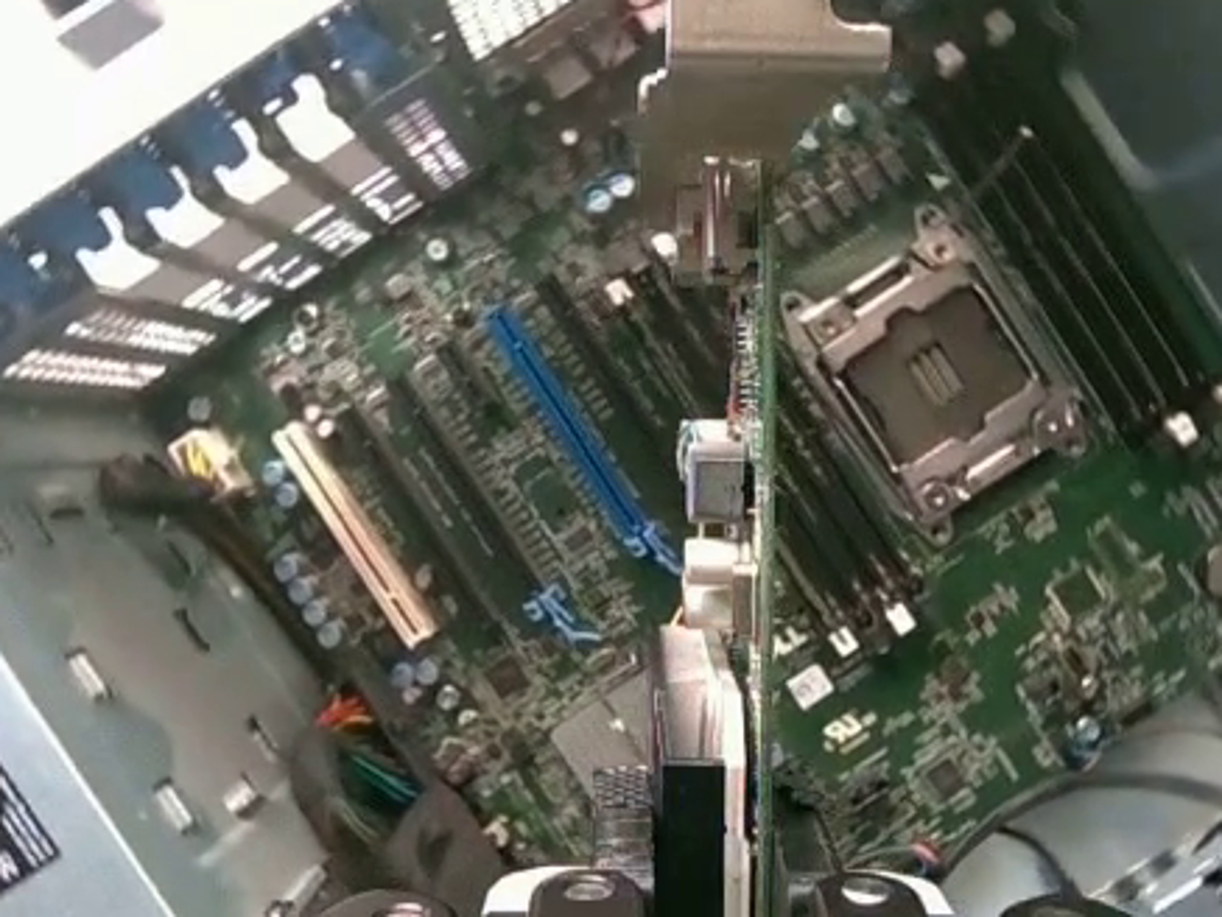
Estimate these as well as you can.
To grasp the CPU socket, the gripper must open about 76mm.
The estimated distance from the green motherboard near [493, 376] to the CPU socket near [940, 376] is 155mm.
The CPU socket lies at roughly 381mm from the camera.
